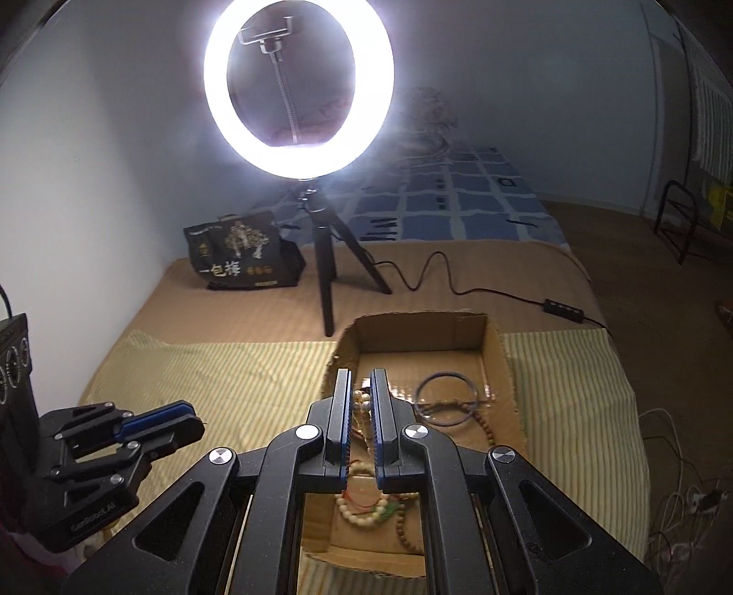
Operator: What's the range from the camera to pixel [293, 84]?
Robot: 22.6 centimeters
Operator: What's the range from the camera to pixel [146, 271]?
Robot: 59.2 centimeters
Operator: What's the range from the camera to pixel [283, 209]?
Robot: 86.7 centimeters
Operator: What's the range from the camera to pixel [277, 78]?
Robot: 23.1 centimeters
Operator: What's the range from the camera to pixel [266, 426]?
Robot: 30.6 centimeters
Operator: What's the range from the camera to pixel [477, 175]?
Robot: 86.1 centimeters
